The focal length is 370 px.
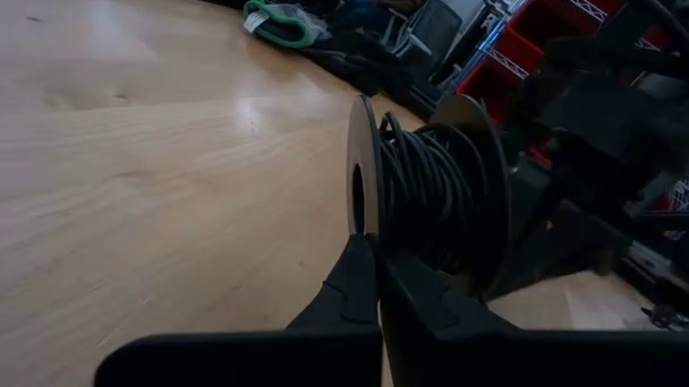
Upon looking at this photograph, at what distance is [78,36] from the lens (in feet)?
0.704

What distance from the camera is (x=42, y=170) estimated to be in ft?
0.446

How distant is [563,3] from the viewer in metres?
1.466

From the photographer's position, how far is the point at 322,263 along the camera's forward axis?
18.2 cm

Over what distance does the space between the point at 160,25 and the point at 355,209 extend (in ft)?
0.823

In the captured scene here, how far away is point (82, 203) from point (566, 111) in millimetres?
229

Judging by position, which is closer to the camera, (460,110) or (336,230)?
(460,110)

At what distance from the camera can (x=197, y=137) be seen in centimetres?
20.4

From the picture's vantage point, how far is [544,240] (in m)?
0.223

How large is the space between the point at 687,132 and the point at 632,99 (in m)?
0.028

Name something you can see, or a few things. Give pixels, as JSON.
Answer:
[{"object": "small spool", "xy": [362, 179]}, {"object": "cord", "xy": [430, 190]}]

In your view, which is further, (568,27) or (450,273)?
(568,27)

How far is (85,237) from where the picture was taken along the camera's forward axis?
12.6 cm

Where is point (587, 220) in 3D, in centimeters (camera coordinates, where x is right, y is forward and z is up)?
(13.9, 20.7, -1.5)

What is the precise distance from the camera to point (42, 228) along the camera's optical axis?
0.120m

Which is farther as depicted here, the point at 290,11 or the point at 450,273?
the point at 290,11

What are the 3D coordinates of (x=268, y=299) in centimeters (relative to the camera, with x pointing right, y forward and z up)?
(-3.1, 14.8, -4.3)

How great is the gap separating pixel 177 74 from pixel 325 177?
121mm
